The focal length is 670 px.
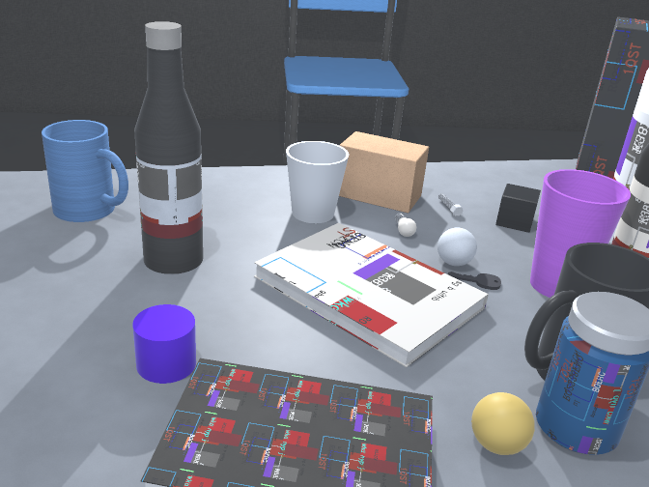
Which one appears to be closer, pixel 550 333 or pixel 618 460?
pixel 618 460

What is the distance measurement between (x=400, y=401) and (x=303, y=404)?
6.8cm

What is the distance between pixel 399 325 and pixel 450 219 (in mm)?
254

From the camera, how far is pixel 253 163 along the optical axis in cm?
290.3

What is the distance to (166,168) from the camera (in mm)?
600

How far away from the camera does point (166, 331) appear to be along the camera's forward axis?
51.0 cm

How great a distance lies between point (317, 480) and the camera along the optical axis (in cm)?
40.8

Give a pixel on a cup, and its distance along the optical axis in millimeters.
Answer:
(573,219), 618 millimeters

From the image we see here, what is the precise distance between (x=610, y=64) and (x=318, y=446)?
656 mm

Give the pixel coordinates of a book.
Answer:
(292, 433)

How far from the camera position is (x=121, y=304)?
1.987 feet

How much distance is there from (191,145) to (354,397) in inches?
10.79

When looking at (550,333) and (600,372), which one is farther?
(550,333)

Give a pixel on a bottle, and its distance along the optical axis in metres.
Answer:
(168, 159), 0.596 metres

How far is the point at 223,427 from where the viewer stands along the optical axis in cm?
43.9

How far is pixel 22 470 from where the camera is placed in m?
0.438

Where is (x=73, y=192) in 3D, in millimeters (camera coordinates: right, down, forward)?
(-269, -55, 714)

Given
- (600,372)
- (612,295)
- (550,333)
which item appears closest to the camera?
(600,372)

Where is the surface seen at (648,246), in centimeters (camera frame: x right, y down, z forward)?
(30.5, 0.3, 64.9)

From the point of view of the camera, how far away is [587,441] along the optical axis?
18.86 inches
